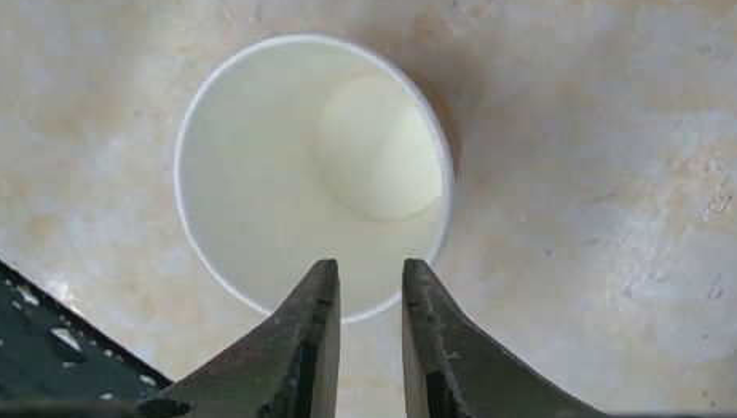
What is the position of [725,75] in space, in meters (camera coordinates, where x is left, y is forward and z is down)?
(-0.135, 0.254, -0.050)

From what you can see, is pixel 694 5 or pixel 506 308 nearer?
pixel 694 5

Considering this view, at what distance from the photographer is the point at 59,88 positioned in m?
0.33

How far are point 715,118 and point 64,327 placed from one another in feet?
1.03

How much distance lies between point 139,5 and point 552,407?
11.23 inches

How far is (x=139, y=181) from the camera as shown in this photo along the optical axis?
1.068ft

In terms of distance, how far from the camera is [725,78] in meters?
0.25

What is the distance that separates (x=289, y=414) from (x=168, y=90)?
264 mm

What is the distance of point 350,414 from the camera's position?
32.5 cm

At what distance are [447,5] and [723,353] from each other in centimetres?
18.0

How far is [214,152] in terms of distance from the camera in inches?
9.05

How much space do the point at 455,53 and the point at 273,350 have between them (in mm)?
206

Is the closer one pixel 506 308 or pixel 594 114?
pixel 594 114

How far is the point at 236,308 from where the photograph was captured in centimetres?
32.8

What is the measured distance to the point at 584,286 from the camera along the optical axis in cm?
28.5

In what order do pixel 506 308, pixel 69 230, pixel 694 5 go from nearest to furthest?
1. pixel 694 5
2. pixel 506 308
3. pixel 69 230

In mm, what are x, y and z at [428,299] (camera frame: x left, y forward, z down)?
(-10, 115, 15)

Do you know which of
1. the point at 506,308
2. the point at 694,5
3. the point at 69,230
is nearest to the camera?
the point at 694,5

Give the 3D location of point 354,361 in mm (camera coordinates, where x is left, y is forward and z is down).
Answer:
(6, 319, 69)

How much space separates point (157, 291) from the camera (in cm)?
33.7

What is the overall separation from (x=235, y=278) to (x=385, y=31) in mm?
123

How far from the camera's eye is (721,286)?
0.889ft
